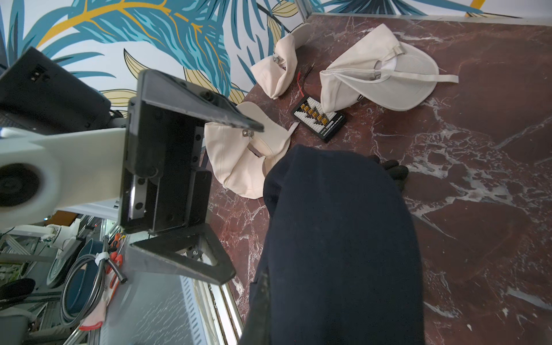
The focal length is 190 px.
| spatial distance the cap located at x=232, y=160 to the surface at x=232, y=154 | 0.5 inches |
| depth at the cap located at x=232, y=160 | 18.4 inches |
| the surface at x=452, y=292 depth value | 9.8 inches |
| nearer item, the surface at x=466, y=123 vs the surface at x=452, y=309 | the surface at x=452, y=309 |
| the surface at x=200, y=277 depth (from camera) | 5.0 inches |
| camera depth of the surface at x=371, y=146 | 15.1 inches |
